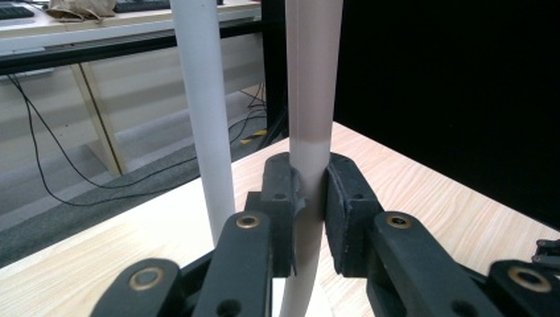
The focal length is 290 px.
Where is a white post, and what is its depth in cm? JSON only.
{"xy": [210, 108], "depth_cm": 14.2}
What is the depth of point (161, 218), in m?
0.434
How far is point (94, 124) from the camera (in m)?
1.259
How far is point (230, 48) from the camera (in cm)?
164.3
